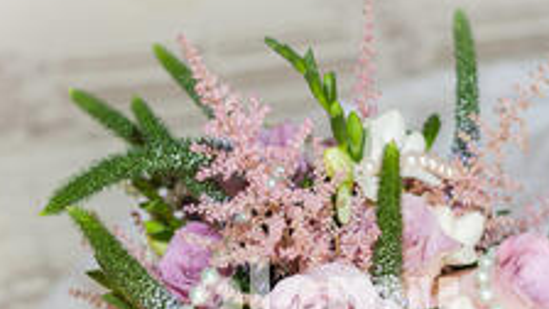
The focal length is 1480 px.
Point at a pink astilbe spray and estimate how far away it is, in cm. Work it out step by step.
Position in the image: (261, 182)
Edges: (182, 38), (305, 268)
Span in pixels = sqrt((305 - 182)**2 + (268 - 38)**2) = 261 px
Physical span ~ 10.8 cm
Depth = focal length * physical span / span in pixels = 1480 * 10.8 / 261 = 61.2 cm
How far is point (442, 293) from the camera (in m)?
0.63
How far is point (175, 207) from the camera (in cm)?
68.5
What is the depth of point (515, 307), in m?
0.63
